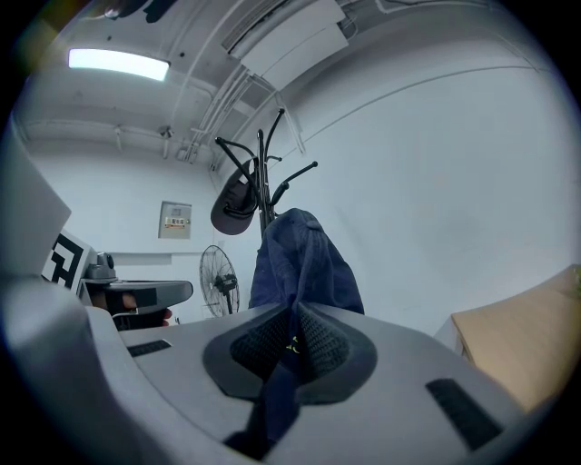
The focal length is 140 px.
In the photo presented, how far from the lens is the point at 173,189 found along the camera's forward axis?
6.001 ft

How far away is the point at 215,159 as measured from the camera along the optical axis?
2.226 meters

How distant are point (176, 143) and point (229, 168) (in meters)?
1.023

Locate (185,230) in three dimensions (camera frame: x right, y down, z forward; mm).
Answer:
(-1691, -43, 1871)

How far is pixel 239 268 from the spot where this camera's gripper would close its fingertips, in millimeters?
1754

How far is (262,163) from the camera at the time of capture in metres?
0.483

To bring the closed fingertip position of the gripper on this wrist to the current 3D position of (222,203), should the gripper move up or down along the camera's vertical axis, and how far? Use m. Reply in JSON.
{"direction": "up", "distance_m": 0.153}

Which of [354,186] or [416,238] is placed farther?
[354,186]

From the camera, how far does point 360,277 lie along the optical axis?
0.737 meters

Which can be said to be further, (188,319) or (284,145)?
(188,319)

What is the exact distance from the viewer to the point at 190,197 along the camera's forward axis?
200.6cm

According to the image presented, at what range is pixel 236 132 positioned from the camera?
183.8 centimetres

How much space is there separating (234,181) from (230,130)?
6.881 feet

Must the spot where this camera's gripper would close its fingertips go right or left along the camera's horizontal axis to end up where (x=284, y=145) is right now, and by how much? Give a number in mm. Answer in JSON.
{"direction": "left", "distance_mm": 69}

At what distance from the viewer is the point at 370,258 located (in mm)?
712

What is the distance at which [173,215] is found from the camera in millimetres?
1780

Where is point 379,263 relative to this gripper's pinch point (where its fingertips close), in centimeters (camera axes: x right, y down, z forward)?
(49.3, 11.8, 56.8)

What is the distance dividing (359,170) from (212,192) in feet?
8.059

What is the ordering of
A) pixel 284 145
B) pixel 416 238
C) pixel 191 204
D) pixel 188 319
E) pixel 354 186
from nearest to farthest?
pixel 416 238
pixel 354 186
pixel 284 145
pixel 188 319
pixel 191 204

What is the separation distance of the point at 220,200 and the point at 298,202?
0.774 meters

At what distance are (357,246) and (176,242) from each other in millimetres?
2361

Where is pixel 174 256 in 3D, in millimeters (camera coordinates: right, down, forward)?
(-1774, 358, 1696)

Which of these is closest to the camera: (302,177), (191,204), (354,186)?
(354,186)

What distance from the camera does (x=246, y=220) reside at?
45.5 cm

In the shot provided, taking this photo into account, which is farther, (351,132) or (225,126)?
(225,126)

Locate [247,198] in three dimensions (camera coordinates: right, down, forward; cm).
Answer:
(-17.2, -13.3, 50.8)

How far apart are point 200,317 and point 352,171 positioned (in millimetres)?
2678
